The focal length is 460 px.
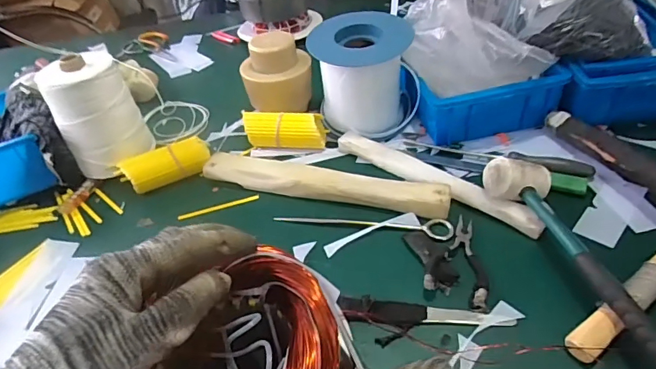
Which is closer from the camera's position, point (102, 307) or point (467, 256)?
point (102, 307)

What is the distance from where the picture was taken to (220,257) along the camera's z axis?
0.27m

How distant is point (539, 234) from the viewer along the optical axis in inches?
20.29

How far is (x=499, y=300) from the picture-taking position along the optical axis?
1.517ft

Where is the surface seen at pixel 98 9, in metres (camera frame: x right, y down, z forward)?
(-0.902, -0.690, 1.803)

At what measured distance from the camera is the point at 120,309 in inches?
9.26

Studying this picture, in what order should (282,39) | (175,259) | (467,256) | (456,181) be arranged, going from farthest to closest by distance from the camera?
(282,39) → (456,181) → (467,256) → (175,259)

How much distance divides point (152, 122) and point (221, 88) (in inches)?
6.69

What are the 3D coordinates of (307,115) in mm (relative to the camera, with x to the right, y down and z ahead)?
(-30, -102, 676)

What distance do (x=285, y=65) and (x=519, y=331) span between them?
0.48 meters

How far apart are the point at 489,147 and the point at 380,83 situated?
0.18m

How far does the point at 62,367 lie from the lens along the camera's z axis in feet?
0.69

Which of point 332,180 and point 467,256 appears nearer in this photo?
point 467,256

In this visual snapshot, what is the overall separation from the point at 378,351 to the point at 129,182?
1.371 ft

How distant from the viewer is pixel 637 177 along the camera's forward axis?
524 millimetres

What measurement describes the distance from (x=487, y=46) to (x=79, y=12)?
63.09 inches

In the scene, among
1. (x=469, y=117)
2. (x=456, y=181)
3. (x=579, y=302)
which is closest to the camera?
(x=579, y=302)

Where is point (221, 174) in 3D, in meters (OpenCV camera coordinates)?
(-0.146, -0.013, 0.631)

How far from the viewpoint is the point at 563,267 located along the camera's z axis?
48.8cm

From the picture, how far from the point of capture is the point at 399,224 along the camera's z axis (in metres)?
0.56

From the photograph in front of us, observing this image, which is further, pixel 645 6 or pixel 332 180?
pixel 645 6

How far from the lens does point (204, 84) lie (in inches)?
35.78

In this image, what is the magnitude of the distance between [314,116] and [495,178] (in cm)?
27.8
